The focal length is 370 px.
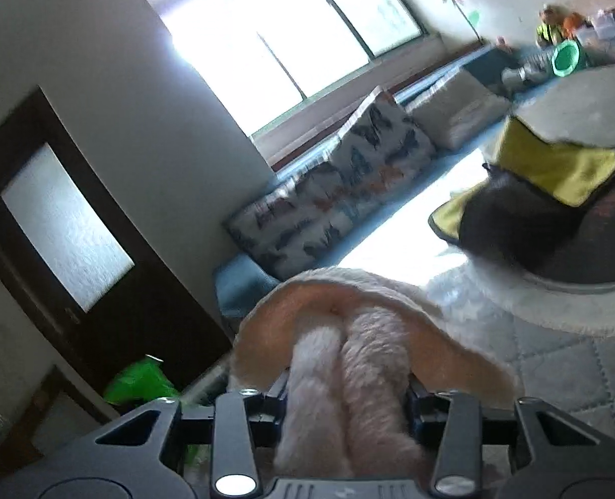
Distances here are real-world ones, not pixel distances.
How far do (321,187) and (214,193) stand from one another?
22.08 inches

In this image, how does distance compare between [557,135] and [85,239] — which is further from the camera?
[85,239]

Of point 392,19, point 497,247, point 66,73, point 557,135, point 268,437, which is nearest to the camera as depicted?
point 268,437

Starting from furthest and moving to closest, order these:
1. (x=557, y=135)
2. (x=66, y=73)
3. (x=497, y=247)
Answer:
(x=66, y=73)
(x=557, y=135)
(x=497, y=247)

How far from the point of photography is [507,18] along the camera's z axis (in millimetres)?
2089

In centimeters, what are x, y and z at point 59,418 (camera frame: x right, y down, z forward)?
(-144.2, 89.6, 163.6)

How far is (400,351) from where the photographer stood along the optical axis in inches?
4.48

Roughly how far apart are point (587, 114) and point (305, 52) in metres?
2.663

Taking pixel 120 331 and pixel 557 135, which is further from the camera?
pixel 120 331

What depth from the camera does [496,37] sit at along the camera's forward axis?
229.4cm

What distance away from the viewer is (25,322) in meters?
1.726

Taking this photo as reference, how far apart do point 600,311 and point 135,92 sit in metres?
2.090

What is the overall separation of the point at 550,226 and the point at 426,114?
5.969 feet

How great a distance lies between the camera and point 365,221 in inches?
63.55

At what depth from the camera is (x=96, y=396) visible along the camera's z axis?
186.0 cm

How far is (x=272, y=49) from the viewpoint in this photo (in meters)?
2.634

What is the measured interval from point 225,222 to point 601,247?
178.8cm

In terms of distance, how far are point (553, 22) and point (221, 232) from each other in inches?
97.31

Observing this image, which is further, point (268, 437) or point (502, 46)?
point (502, 46)

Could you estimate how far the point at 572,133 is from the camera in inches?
17.12

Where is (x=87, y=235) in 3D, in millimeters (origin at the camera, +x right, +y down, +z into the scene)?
(-1368, -117, 2050)

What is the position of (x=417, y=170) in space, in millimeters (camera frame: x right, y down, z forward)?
(542, -407, 1808)

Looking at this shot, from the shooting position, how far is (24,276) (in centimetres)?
181.8
